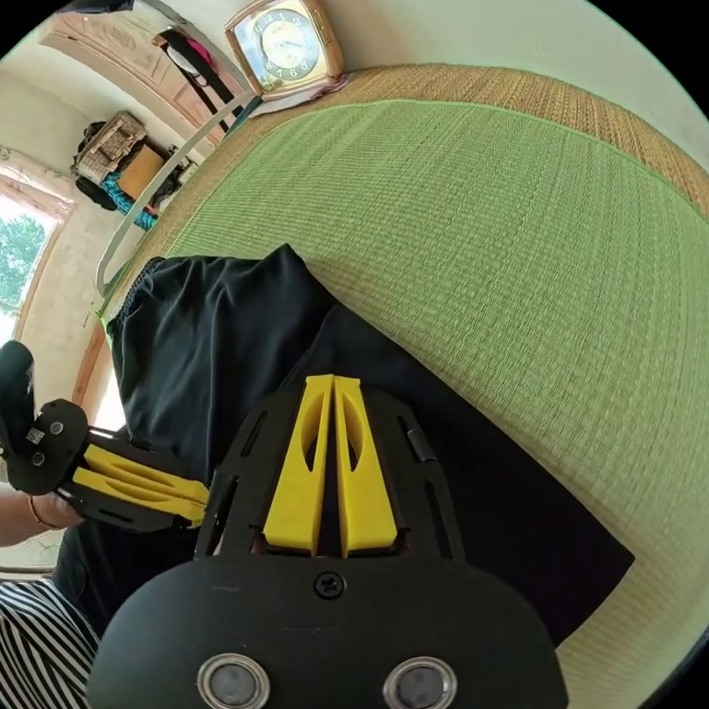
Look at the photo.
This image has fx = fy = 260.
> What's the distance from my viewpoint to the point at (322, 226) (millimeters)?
Its depth is about 321 millimeters.
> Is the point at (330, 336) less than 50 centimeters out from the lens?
yes
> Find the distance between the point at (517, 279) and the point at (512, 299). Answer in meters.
Looks like 0.022 meters.
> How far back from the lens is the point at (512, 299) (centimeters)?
Depth: 20.8 centimeters.
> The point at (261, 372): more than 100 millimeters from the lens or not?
yes
